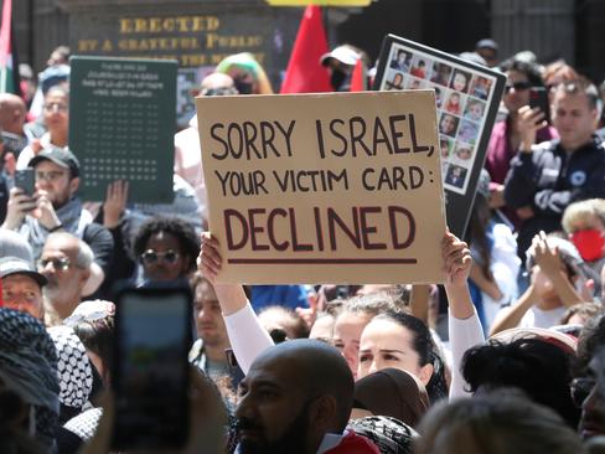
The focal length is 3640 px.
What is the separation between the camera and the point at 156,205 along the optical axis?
20119 millimetres

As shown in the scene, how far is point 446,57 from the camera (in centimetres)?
1553

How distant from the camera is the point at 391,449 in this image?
9803 mm

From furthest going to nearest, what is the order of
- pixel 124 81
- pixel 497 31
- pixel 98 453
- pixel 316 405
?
1. pixel 497 31
2. pixel 124 81
3. pixel 316 405
4. pixel 98 453

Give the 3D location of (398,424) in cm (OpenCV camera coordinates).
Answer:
(27, 55, 1007)

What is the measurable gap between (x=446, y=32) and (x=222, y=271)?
32.9m

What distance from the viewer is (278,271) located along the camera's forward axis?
1182 cm

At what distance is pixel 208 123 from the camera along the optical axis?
39.3ft

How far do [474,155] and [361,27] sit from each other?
2988cm

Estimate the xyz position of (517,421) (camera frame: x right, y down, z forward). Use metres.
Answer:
(0.38, 0.34, 6.40)

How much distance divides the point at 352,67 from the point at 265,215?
12507 mm

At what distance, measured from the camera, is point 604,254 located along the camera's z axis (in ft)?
58.7

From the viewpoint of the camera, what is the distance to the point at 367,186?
11741 mm

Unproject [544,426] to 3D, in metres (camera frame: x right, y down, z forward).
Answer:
(0.42, 0.35, 6.37)

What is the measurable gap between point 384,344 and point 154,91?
880 cm

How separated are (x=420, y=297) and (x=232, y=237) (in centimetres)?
375

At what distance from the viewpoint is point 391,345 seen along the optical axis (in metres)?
12.4

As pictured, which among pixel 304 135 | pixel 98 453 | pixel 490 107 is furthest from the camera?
pixel 490 107

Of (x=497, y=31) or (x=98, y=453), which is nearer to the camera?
(x=98, y=453)

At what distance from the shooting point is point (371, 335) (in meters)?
12.5

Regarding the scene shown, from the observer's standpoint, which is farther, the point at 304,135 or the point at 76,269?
the point at 76,269

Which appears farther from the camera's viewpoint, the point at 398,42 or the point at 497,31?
the point at 497,31

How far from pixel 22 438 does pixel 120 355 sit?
651 mm
